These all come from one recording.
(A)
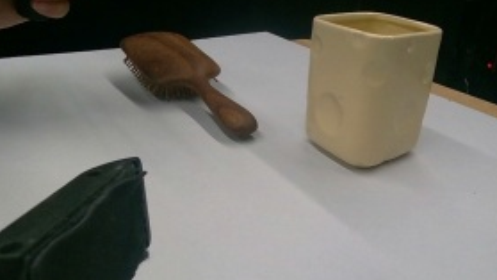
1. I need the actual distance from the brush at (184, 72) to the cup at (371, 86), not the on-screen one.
21.6 centimetres.
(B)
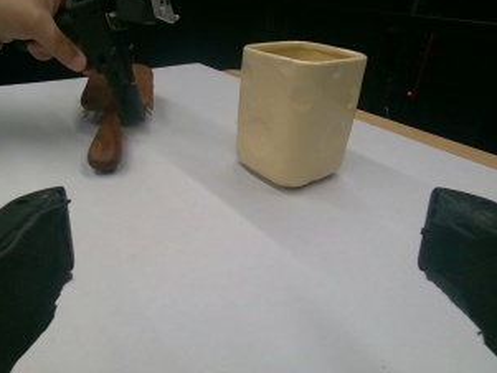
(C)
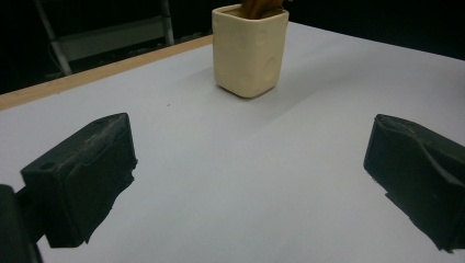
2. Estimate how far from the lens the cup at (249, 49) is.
29.7 centimetres.
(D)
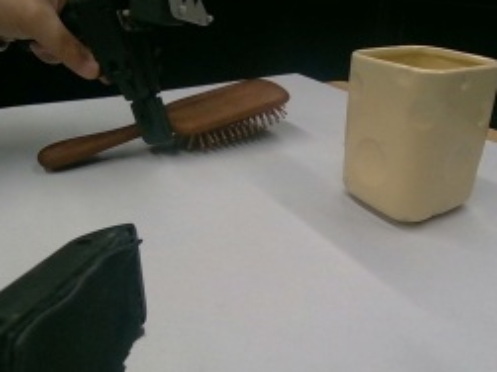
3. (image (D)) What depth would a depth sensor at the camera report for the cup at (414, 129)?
26.9 centimetres.
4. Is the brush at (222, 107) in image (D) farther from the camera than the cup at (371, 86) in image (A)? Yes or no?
Yes.
